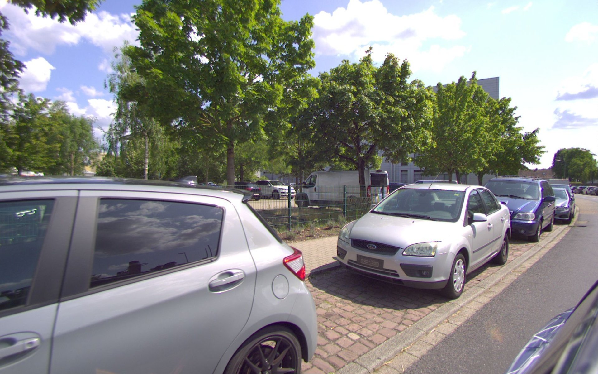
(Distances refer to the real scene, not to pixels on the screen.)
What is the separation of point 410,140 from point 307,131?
13.9 ft

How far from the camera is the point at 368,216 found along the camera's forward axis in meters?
5.02

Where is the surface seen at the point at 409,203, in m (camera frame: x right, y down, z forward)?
(2.31, 0.39, 6.26)

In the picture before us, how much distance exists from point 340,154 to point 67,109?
3523cm

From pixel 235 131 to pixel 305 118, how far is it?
19.5ft

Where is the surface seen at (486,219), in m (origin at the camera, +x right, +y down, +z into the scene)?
(2.82, 0.51, 4.55)

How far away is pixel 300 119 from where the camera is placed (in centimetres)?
1250

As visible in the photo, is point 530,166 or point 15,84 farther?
point 530,166

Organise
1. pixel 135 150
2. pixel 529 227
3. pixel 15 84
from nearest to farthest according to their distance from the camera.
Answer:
pixel 15 84 → pixel 529 227 → pixel 135 150

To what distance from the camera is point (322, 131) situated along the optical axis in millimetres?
11938

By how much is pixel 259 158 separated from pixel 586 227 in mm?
20001

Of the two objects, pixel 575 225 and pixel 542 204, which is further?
pixel 575 225

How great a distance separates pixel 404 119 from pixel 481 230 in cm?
785

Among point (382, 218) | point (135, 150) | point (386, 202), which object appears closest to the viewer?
point (382, 218)

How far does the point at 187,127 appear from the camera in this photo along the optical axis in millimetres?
7733

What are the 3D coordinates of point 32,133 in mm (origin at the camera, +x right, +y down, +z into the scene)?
(-15340, -2822, 18045)

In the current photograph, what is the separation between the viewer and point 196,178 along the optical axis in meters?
2.52

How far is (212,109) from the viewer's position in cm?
721

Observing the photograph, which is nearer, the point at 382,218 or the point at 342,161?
the point at 382,218

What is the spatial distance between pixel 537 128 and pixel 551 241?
2601cm

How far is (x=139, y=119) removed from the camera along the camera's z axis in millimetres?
7730

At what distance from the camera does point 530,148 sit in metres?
28.4

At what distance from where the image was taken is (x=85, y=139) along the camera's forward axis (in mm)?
32659
